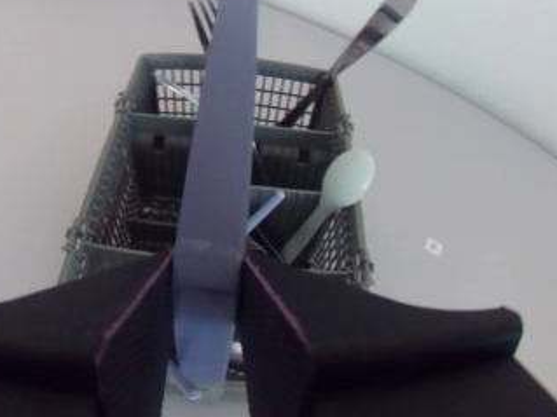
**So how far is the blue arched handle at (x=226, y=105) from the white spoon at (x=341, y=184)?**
My estimate is 12.6 cm.

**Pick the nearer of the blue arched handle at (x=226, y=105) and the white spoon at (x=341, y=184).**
The blue arched handle, I think.

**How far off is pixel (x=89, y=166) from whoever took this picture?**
That's 34.6 cm.

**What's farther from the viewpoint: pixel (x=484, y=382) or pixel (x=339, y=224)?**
Pixel (x=339, y=224) lies farther out.

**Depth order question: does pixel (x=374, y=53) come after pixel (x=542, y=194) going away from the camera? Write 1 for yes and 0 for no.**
1

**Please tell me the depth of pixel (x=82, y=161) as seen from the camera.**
34.7 cm, roughly.

